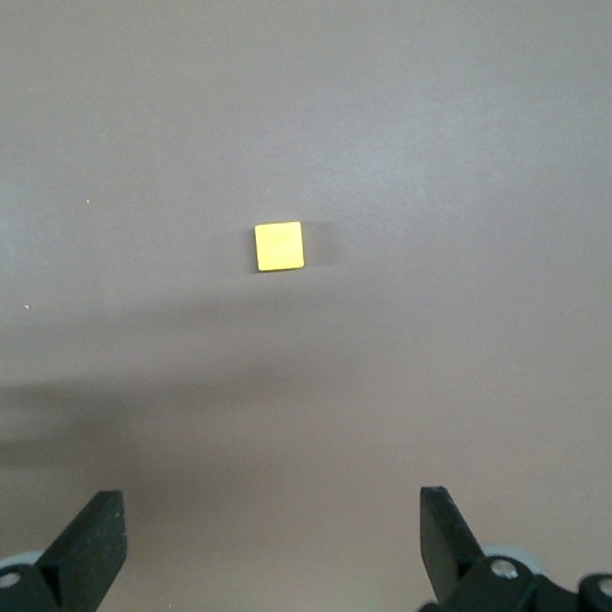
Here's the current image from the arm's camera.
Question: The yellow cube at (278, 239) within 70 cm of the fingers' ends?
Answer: yes

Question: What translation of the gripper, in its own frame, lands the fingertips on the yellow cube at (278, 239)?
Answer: left by 1.5 cm, then up by 9.5 cm, then forward by 40.3 cm

